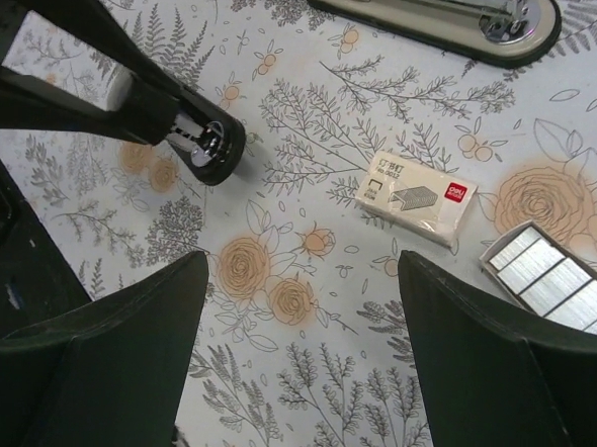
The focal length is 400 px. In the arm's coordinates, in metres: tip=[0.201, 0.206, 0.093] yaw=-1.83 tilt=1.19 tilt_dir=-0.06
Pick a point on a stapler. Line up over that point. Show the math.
Stapler: at (482, 12)
Going straight down, the gripper lands at: (367, 278)
Error right in the picture ≈ 0.074 m
Error up in the picture ≈ 0.126 m
Picture right, in the arm's axes = (cos(yaw), sin(yaw)) = (cos(-1.83), sin(-1.83)) = (-0.256, -0.967)
Picture up, in the arm's axes = (-sin(yaw), cos(yaw)) = (0.967, -0.256)
Move = error right × picture right + error up × picture up = 0.074 × (-0.256, -0.967) + 0.126 × (0.967, -0.256) = (0.103, -0.104) m
Target = tip + move = (0.201, 0.206) + (0.103, -0.104) = (0.304, 0.102) m
Distance to move = √(0.103² + (-0.104)²) = 0.146 m
Lined up to begin with (within 0.02 m)? 0.146 ≥ 0.02, so no
